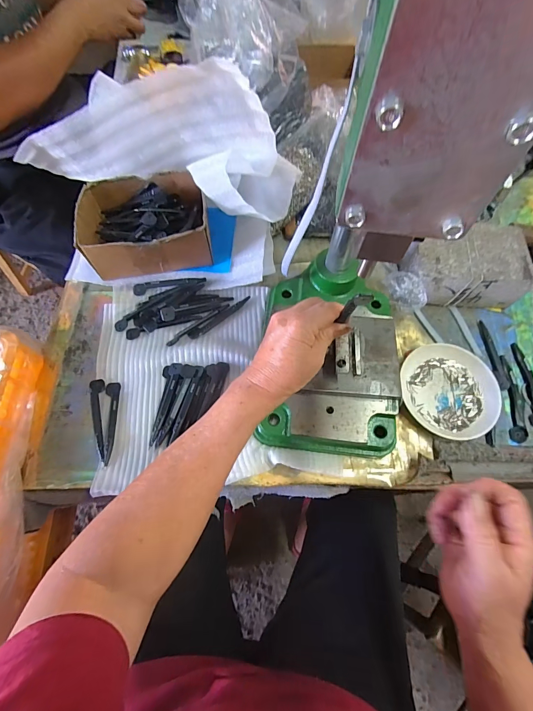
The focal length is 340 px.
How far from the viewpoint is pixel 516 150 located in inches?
6.04

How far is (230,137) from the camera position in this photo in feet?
1.40

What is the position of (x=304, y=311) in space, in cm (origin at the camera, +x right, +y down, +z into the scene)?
(3.4, -4.0, 30.4)

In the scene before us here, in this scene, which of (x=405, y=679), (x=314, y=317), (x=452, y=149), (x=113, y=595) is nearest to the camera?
(x=452, y=149)

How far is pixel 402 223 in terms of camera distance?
0.20 meters

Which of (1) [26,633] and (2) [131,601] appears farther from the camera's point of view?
(2) [131,601]

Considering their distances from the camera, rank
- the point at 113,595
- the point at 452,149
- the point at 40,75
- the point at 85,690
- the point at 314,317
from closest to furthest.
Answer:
the point at 452,149, the point at 85,690, the point at 113,595, the point at 314,317, the point at 40,75

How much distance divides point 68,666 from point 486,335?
20.71 inches

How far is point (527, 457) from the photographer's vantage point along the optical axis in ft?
1.26

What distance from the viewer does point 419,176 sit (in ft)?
0.56

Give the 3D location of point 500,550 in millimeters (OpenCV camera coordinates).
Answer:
(166, 139, 244)

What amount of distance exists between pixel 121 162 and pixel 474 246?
48.4 centimetres

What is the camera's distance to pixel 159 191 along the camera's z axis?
47.8 centimetres

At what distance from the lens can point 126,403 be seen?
40.8 cm

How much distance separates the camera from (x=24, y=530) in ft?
1.20

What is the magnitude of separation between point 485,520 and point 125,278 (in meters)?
0.48

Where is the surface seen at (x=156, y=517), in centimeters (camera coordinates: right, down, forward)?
(-7.9, 11.7, 24.6)

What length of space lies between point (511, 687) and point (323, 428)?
22.7cm

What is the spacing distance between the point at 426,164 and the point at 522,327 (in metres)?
0.41

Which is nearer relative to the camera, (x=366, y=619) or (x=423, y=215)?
(x=423, y=215)

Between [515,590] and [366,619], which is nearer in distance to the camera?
[515,590]

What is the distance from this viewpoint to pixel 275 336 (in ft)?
1.01

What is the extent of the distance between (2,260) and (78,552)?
982mm
